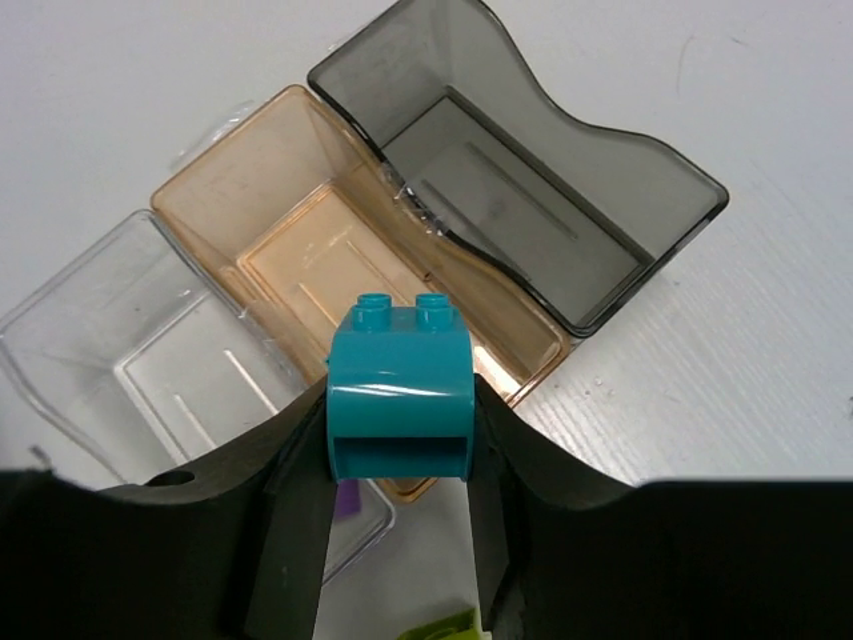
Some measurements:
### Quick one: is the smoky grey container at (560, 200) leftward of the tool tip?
Nope

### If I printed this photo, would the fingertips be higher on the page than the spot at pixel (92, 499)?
Yep

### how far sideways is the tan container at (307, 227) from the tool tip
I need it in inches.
2.3 to the left

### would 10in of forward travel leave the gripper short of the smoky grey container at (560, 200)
Nope

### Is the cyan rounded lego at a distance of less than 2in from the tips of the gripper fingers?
Yep

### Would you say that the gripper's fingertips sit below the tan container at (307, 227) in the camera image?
Yep

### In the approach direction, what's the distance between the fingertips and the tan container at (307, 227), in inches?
5.2

